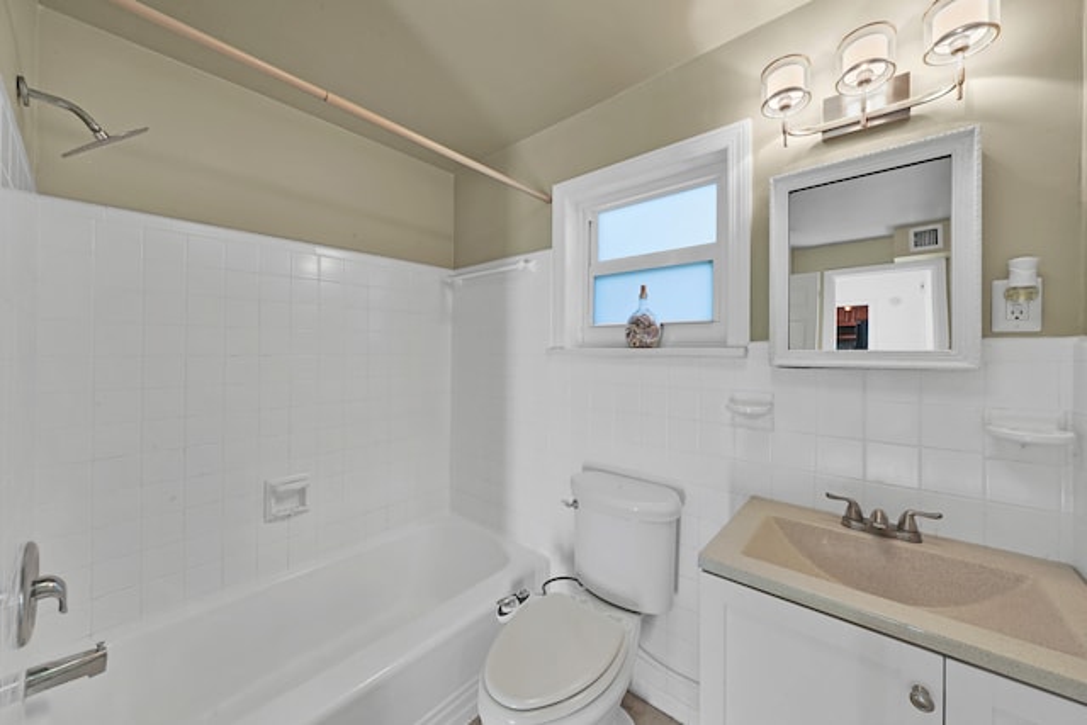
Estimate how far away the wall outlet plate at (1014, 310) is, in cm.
99.1
